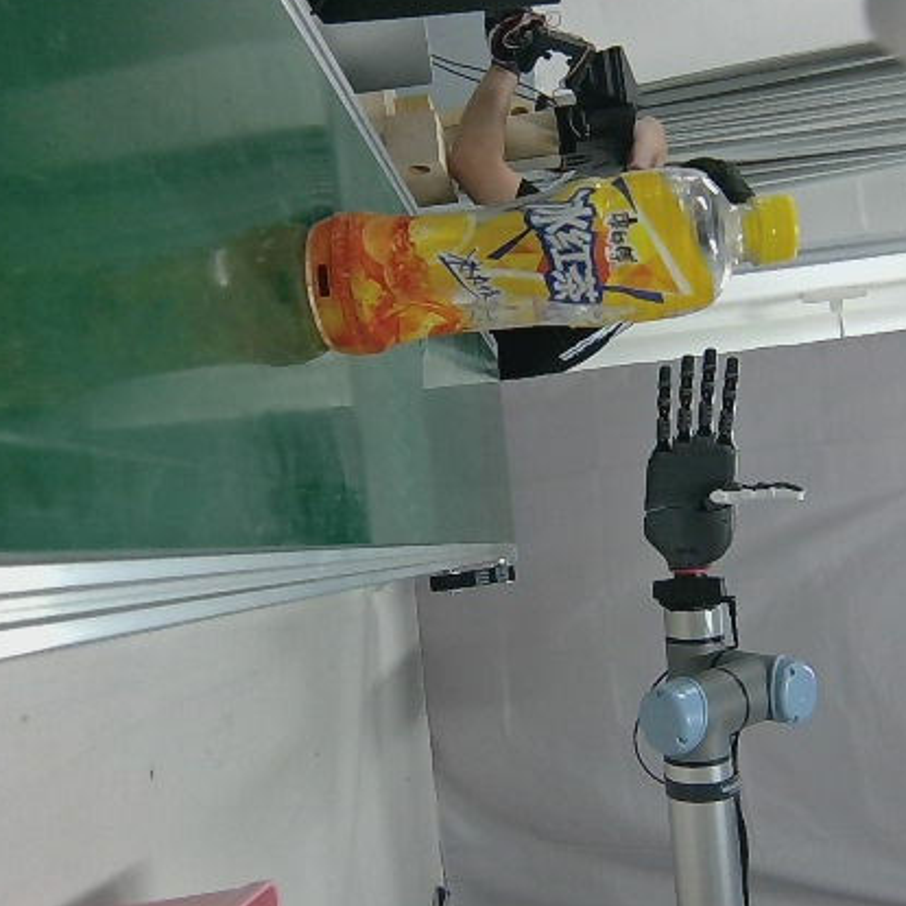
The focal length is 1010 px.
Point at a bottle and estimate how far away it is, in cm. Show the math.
Position in the image: (636, 245)
Edge pixels: (544, 195), (562, 324)
Span in pixels = sqrt((562 - 544)^2 + (324 - 195)^2) = 130 px
True span ≈ 5.8 cm
Depth = focal length * true span / span in pixels = 1010 * 5.8 / 130 = 45.1 cm
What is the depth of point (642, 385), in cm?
160.3
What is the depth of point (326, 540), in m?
0.425
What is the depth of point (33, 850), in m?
0.540
